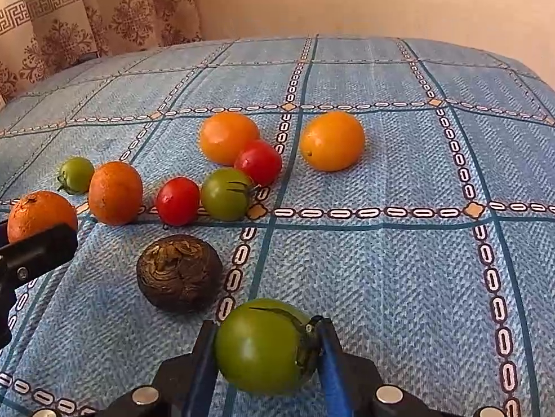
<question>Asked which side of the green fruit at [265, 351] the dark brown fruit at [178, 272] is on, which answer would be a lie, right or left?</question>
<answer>Right.</answer>
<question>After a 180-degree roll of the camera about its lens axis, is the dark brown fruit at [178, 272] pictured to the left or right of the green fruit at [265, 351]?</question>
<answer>Right.</answer>
